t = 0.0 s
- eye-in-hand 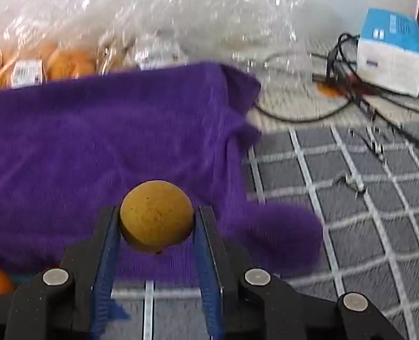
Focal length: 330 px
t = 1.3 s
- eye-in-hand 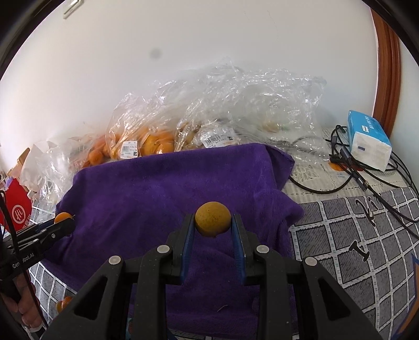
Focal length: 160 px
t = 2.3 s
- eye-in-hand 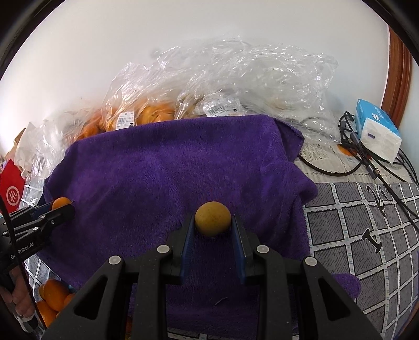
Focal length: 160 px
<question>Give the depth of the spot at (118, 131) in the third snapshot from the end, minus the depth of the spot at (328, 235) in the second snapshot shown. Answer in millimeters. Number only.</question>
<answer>176</answer>
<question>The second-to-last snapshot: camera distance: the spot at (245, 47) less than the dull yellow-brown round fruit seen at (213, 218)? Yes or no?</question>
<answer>No</answer>
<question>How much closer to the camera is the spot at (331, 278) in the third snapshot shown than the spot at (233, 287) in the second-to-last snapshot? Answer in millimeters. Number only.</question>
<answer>68</answer>
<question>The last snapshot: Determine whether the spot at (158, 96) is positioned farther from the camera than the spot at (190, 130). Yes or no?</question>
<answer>Yes</answer>
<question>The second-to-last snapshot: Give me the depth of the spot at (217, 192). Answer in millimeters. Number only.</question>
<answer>201</answer>
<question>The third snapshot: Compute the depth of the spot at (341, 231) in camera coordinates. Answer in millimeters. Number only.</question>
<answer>110</answer>
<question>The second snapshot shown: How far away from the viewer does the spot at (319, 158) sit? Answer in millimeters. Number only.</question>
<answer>219</answer>
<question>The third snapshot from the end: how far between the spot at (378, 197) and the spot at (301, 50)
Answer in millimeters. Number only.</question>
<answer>214</answer>
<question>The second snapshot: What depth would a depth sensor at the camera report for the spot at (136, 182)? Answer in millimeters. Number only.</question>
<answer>237</answer>
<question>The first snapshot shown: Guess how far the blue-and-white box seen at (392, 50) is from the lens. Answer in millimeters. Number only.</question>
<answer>323</answer>
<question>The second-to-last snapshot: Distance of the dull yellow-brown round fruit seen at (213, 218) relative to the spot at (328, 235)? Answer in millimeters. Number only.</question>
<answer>133</answer>
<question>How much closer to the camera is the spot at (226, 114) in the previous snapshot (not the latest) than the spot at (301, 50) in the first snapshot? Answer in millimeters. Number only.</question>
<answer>120</answer>
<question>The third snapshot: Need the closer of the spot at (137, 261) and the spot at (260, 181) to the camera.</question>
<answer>spot at (137, 261)</answer>
